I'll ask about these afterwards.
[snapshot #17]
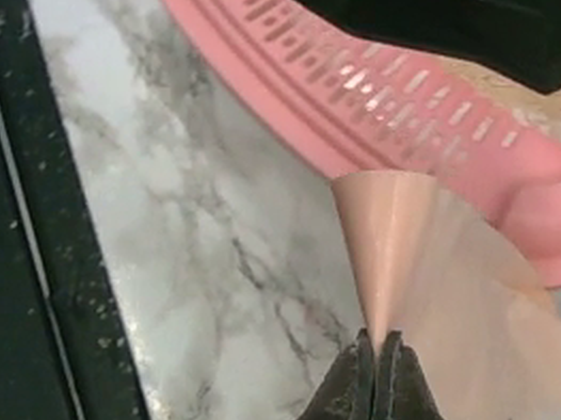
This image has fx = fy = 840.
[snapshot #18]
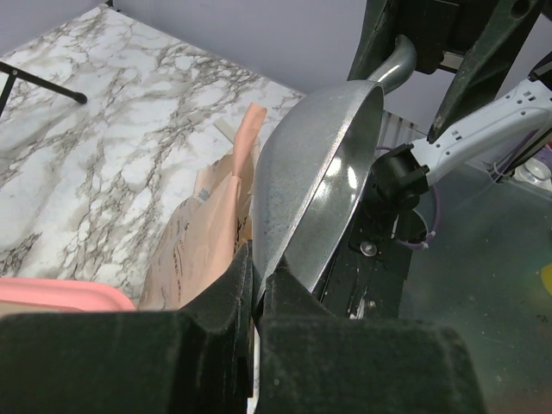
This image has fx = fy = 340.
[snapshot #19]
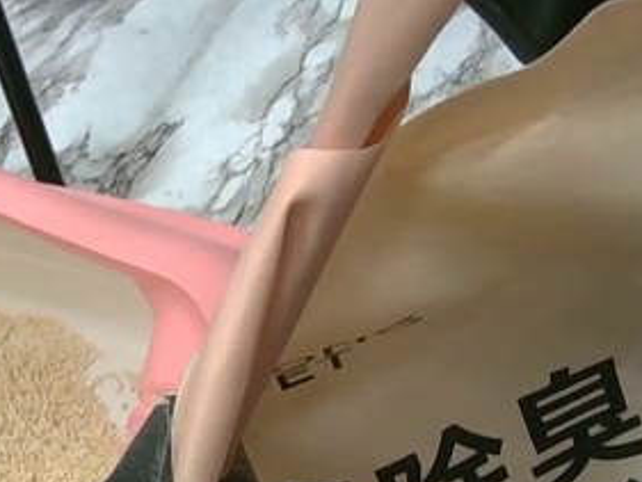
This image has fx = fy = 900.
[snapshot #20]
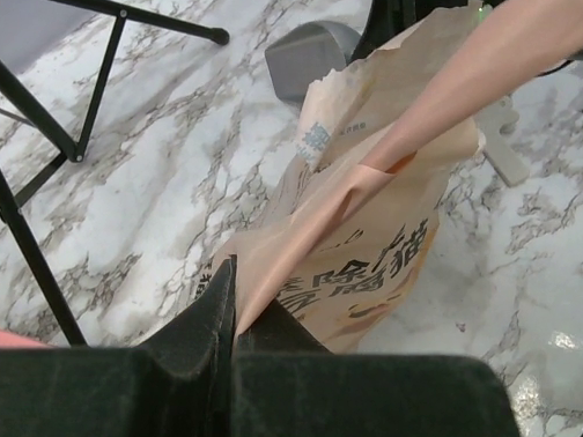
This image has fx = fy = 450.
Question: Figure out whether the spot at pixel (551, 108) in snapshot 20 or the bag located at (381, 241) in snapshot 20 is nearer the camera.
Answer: the bag located at (381, 241) in snapshot 20

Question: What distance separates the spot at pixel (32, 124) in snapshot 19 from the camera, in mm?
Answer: 412 millimetres

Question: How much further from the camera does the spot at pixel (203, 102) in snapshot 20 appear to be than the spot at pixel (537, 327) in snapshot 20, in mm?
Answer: 134 millimetres

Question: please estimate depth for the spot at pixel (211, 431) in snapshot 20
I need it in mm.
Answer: 61 millimetres

